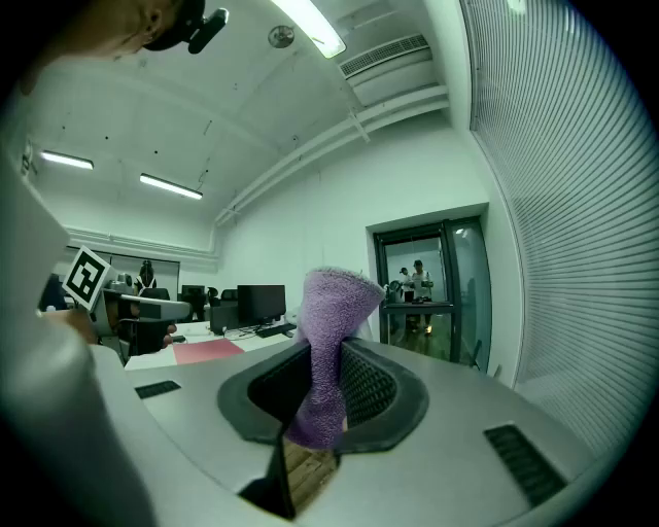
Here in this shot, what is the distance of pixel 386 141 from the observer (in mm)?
1499

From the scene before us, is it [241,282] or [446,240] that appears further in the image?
[241,282]

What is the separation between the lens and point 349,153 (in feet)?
5.893

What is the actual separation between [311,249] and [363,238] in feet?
2.407

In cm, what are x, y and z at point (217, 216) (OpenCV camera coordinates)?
(-257.8, -105.8, 319.2)

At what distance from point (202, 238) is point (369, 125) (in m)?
4.255

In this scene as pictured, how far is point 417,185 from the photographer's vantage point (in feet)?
4.227

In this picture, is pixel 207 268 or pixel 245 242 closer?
pixel 245 242

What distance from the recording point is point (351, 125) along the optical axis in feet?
4.318

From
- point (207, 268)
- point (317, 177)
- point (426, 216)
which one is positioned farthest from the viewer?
point (207, 268)

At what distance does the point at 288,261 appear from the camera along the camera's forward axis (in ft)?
7.306

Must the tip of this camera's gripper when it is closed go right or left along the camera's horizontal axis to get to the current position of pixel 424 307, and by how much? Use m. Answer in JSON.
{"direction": "right", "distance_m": 0.991}

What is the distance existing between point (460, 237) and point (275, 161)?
9.545ft

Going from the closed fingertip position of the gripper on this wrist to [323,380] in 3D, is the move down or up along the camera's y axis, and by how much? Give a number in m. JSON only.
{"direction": "down", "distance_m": 0.028}

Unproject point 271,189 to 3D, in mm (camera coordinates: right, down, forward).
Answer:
(-1063, -1371, 2754)

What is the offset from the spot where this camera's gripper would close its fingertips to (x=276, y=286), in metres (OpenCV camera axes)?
(-0.581, 0.244, 1.660)

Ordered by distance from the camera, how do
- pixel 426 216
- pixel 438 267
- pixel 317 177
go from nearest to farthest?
pixel 426 216 → pixel 438 267 → pixel 317 177

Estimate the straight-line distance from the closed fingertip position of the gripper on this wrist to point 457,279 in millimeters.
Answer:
1652

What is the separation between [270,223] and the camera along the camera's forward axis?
2611 mm

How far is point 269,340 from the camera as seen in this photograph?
117.9cm

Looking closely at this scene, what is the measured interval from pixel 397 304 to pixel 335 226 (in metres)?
1.131

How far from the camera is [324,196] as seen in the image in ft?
6.461

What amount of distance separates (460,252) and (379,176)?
45.51 inches

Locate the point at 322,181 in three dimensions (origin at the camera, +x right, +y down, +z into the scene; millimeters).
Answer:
(-55, -1101, 2020)

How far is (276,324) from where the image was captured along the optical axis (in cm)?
167.1

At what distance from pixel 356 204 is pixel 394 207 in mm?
433
